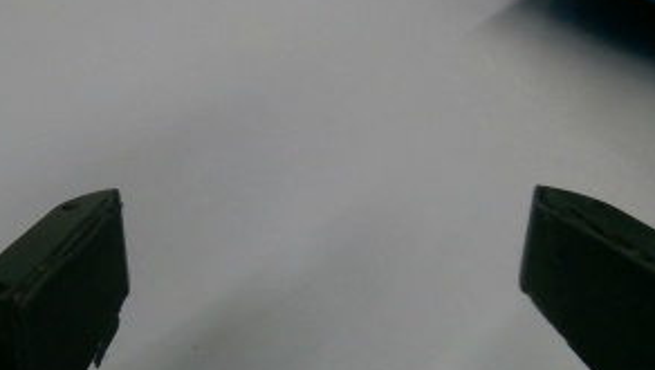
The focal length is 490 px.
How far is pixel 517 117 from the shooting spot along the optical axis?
0.682 feet

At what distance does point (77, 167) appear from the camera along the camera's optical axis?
0.16 metres

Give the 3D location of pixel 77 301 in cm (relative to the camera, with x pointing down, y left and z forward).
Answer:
(1.8, 3.9, 7.1)

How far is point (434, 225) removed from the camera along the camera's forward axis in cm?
16.9

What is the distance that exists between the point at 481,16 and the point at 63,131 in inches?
7.83

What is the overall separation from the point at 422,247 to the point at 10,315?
5.01 inches

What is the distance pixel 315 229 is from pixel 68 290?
9.7 cm

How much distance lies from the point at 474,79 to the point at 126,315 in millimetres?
169

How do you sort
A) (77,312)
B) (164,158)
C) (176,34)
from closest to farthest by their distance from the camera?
(77,312) → (164,158) → (176,34)

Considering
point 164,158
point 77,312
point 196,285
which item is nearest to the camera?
point 77,312

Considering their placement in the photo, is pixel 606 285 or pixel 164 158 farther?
pixel 164 158

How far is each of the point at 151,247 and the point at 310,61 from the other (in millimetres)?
107

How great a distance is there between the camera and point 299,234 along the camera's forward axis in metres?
0.16

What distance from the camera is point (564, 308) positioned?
89 millimetres

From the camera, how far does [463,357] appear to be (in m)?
0.14

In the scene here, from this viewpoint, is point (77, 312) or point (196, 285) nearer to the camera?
point (77, 312)

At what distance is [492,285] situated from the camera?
15.9 cm

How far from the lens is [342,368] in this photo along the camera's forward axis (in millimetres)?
135

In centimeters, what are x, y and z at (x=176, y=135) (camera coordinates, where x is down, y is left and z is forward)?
(-1.8, 5.6, 17.4)

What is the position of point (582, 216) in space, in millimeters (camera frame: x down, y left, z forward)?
(5, -42, 86)

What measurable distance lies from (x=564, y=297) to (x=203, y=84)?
0.491 ft

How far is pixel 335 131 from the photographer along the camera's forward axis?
0.19 metres
